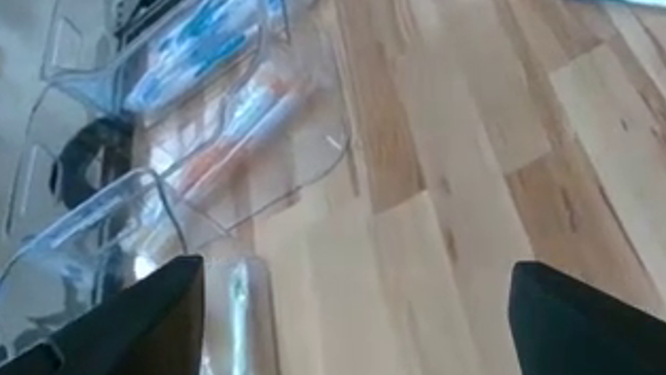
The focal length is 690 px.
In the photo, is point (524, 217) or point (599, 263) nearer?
point (599, 263)

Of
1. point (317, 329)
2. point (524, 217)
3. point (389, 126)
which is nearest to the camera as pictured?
point (524, 217)

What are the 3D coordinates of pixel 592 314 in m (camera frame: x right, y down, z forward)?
(0.032, 0.016, 0.085)

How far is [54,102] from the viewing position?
0.625m

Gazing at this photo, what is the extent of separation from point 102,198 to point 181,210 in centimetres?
11.1

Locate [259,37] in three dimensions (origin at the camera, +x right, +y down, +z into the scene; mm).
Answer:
(-65, -132, 599)

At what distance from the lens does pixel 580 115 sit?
14.76 inches

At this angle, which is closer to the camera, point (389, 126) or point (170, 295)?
point (170, 295)

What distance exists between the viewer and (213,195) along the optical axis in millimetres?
541

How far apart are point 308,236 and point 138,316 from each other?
14.85 inches

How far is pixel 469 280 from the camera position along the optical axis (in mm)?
368

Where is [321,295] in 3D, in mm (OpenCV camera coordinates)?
(-8, 67, 426)

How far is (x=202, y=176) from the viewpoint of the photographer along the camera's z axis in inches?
21.68

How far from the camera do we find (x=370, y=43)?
0.515m

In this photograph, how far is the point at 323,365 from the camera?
400 millimetres

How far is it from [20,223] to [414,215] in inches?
12.16

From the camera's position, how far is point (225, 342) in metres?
0.449

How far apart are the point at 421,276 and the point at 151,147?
1.116ft

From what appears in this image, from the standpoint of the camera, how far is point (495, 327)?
0.347 m

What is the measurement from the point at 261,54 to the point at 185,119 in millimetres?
101

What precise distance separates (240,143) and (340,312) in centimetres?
18.3

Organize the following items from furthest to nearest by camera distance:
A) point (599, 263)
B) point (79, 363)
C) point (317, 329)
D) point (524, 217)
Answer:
1. point (317, 329)
2. point (524, 217)
3. point (599, 263)
4. point (79, 363)
